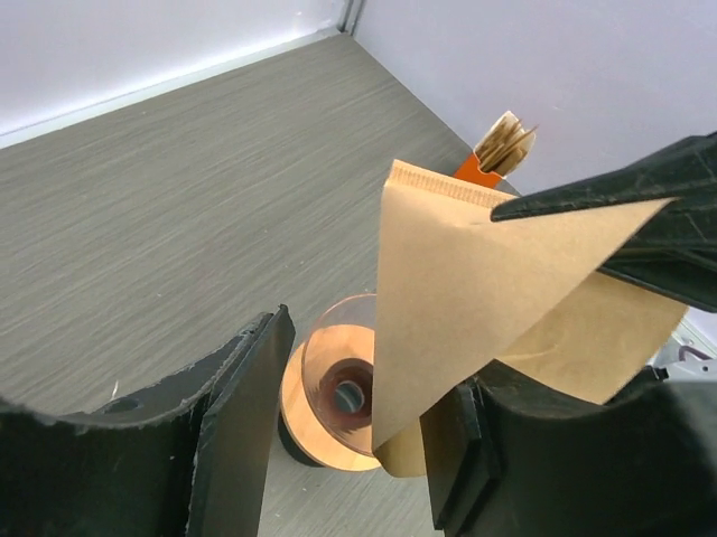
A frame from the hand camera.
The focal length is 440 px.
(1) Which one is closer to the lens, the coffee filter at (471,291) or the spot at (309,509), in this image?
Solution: the coffee filter at (471,291)
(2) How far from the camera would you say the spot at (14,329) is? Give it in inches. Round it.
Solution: about 17 in
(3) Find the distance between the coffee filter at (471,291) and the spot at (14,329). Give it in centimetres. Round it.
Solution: about 50 cm
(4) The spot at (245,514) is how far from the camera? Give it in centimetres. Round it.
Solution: about 10 cm
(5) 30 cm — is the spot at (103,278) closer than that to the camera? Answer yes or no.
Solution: no
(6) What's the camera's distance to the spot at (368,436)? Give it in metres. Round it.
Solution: about 0.35 m
